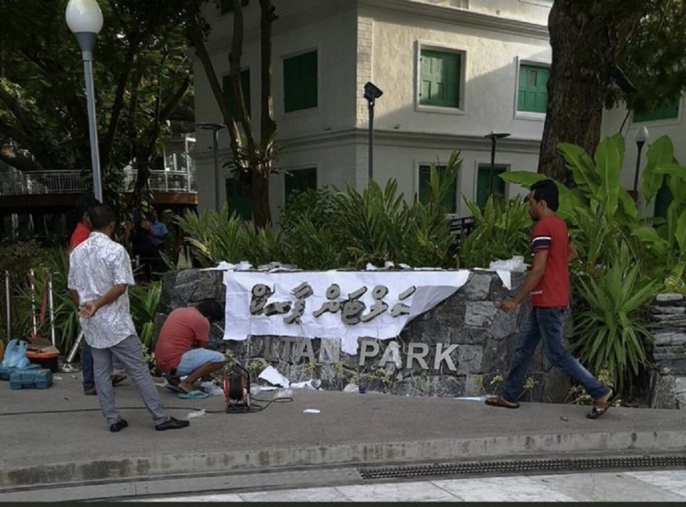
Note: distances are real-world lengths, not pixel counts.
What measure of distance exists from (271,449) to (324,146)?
37.0 ft

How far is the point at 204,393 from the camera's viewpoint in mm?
5680

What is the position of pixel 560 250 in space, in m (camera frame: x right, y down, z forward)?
(1.71, -0.03, 4.71)

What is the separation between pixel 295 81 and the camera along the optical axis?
610 inches

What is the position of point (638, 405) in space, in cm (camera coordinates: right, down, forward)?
(270, 139, 548)

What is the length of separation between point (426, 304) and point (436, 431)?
132 cm

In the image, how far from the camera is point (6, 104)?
19.9 m

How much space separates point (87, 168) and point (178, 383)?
53.5ft

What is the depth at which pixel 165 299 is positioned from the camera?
21.1 feet

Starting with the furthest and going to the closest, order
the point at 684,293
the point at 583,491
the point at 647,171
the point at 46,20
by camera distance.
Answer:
the point at 46,20 > the point at 647,171 > the point at 684,293 > the point at 583,491

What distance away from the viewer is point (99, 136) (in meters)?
19.4

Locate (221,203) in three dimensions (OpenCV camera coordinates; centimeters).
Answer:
(-373, -154, 1839)

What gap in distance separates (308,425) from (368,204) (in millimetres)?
2491

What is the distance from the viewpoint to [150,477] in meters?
4.12

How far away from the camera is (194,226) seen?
23.5 ft

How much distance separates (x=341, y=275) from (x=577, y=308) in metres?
2.29

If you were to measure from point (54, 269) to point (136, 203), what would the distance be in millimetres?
14033

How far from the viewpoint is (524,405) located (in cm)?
530

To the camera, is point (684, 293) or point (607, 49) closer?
point (684, 293)

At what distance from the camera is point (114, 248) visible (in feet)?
14.6

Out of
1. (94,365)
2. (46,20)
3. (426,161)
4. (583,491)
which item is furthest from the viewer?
(426,161)

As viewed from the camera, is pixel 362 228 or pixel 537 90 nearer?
pixel 362 228

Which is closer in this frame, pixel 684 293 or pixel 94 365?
pixel 94 365
